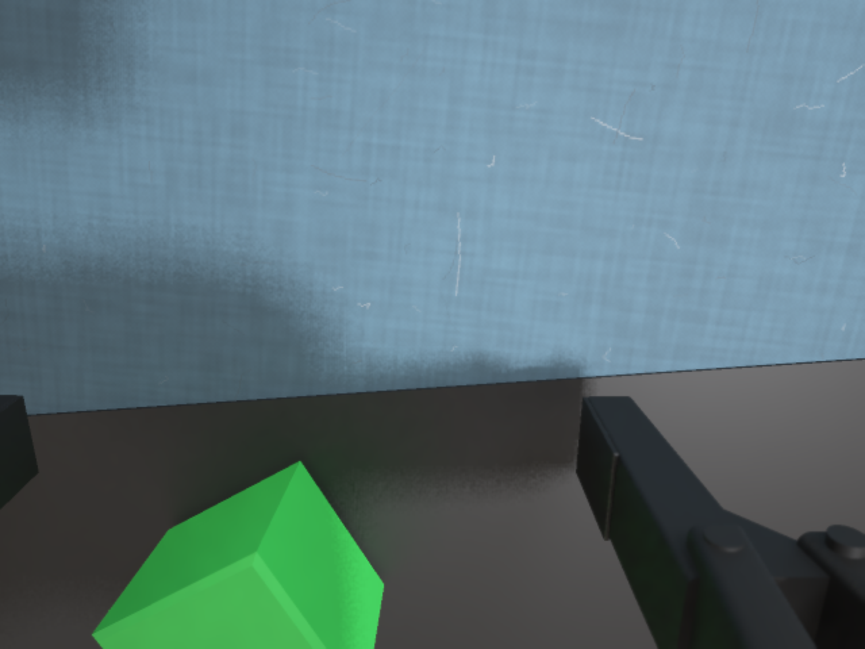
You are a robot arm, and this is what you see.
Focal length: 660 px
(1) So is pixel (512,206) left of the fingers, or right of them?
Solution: The answer is right.
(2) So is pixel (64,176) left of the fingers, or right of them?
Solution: The answer is left.
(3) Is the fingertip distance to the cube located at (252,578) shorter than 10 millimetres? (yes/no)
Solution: No.
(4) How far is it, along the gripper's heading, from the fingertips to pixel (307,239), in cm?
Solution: That'd be 2.1 centimetres.
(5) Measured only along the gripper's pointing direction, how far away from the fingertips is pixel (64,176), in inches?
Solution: It's 0.9 inches.
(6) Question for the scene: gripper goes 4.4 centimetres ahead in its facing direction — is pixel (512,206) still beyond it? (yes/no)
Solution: No.
